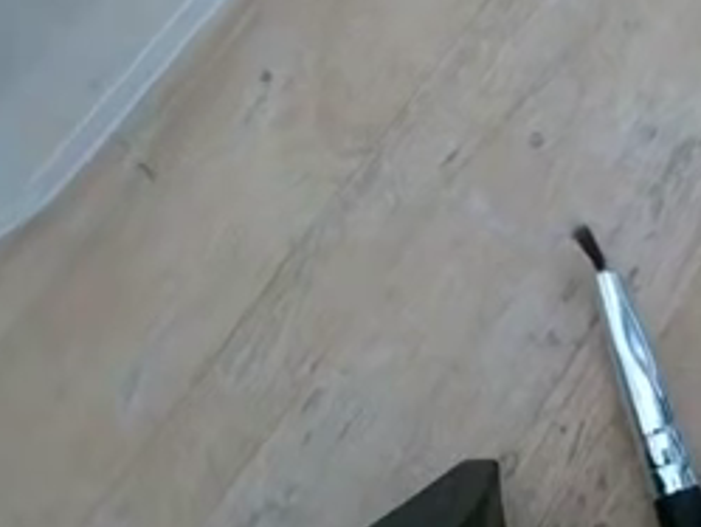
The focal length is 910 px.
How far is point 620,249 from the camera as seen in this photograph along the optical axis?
120 millimetres

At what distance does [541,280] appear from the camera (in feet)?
0.394

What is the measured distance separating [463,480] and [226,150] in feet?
0.197

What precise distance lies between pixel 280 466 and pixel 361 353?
17 millimetres

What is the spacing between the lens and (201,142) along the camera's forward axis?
0.134 m

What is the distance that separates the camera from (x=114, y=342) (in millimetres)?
126

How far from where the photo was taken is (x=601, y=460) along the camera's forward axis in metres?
0.110

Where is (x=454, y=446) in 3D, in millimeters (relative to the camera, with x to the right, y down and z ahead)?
(13, 23, 114)

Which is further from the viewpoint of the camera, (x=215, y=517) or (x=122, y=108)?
(x=122, y=108)

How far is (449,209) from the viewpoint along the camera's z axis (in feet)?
0.412

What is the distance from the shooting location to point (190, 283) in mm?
127

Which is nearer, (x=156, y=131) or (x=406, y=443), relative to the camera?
(x=406, y=443)

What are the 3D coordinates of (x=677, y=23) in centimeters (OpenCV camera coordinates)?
(4.8, -3.6, 13.1)

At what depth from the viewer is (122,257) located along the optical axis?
13.0 cm

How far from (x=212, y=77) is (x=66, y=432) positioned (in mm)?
52

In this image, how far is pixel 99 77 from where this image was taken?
0.459 feet

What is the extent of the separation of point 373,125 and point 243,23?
25 millimetres

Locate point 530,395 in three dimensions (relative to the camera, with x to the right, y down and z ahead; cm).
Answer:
(2.3, 1.7, 11.5)

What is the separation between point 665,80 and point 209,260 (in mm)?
68

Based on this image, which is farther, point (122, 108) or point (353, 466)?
point (122, 108)
